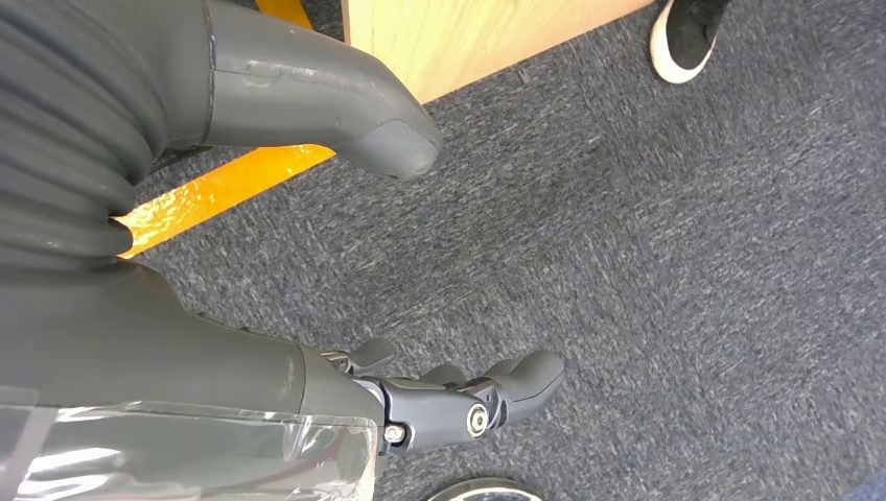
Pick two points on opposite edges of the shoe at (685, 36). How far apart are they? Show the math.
Actual size ≈ 10.8 cm
Opposite edges: (653, 26), (713, 45)
Apparent size = √((713 - 653)² + (45 - 26)²) = 63 px
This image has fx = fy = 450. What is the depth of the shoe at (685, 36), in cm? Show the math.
Distance = focal length · actual size / apparent size = 450 · 10.8 / 63 = 77.1 cm
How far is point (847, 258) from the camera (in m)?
0.89
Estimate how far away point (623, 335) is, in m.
0.82
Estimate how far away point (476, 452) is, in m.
0.79
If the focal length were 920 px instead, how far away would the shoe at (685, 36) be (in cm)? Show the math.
Distance = focal length · actual size / apparent size = 920 · 10.8 / 63 = 157.7 cm
